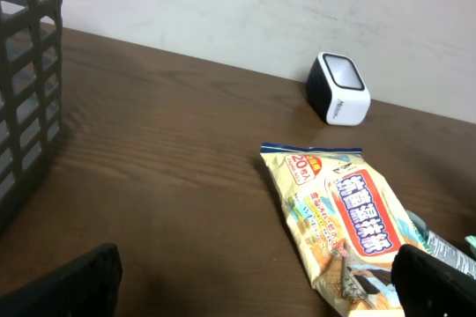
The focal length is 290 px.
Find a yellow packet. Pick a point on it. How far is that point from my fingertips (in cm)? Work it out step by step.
Where the fingertips would meet: at (252, 260), depth ≈ 9.5 cm
Yellow packet: at (350, 224), depth ≈ 26.9 cm
Forward = object depth - fingertip depth = 26.9 - 9.5 = 17.4 cm
Right of the fingertips ≈ 9.1 cm
Down from the fingertips ≈ 2.8 cm
Total distance = sqrt(forward^2 + right^2 + down^2) = sqrt(17.4^2 + 9.1^2 + 2.8^2) = 19.8 cm
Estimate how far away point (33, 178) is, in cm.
24.6
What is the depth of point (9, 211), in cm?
22.2
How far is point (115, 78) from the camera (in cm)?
41.8
